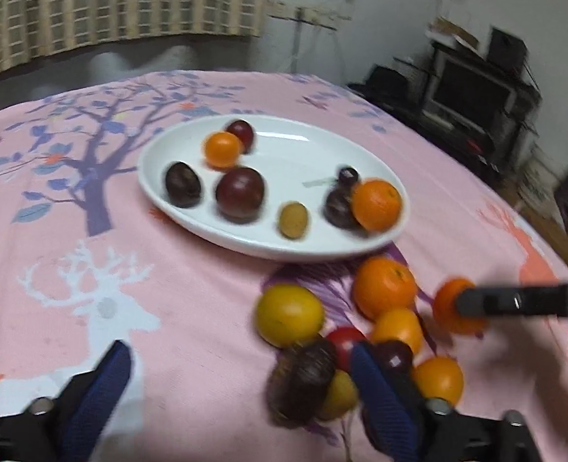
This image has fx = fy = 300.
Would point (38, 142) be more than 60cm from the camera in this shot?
nope
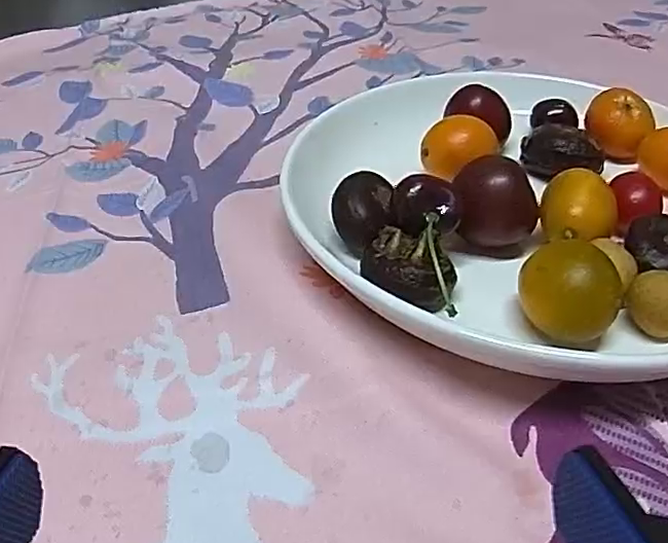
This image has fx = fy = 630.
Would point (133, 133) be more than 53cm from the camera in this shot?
nope
